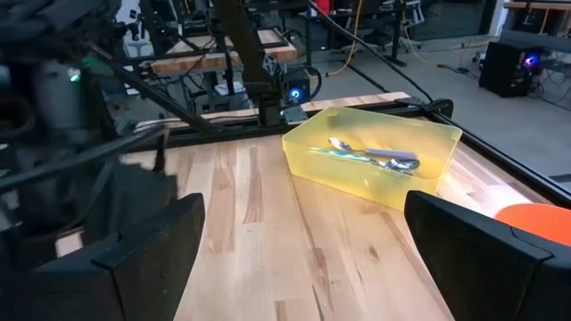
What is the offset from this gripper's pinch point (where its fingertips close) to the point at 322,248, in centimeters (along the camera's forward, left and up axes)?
(26.1, -3.7, -9.3)

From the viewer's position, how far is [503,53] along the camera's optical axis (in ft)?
9.63

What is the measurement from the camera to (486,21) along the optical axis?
509.4cm

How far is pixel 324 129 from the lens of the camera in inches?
23.76

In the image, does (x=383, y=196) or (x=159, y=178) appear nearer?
(x=159, y=178)

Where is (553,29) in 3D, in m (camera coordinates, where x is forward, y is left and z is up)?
(2.927, -2.713, 1.313)

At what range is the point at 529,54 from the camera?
2.78 m

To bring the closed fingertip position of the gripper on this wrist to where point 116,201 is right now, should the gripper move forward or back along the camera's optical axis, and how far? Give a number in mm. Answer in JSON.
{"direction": "forward", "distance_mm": 86}

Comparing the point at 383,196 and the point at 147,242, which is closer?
the point at 147,242

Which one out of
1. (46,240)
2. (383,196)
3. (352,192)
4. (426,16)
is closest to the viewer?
(46,240)

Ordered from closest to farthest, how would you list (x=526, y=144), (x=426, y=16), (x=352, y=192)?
(x=352, y=192) < (x=526, y=144) < (x=426, y=16)

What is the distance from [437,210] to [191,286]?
1.048 feet

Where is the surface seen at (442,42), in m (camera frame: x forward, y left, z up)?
(5.071, -2.767, 2.060)

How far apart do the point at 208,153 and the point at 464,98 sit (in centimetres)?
324.7

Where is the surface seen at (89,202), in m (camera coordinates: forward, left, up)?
(0.198, 0.133, -0.029)

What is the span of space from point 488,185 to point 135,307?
523mm

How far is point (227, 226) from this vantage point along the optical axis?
0.42 metres

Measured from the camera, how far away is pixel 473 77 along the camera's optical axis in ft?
11.96

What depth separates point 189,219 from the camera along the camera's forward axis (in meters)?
0.09

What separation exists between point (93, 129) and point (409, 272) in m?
0.34

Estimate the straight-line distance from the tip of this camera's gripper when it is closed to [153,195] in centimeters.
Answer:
13.8

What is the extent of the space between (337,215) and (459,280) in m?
0.34

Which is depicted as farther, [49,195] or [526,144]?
[526,144]

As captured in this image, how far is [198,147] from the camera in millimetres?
641

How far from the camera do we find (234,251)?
14.90 inches

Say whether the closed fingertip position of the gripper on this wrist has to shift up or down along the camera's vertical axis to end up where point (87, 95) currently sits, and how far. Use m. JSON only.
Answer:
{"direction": "up", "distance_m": 0.065}

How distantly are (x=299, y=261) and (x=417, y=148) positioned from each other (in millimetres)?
317
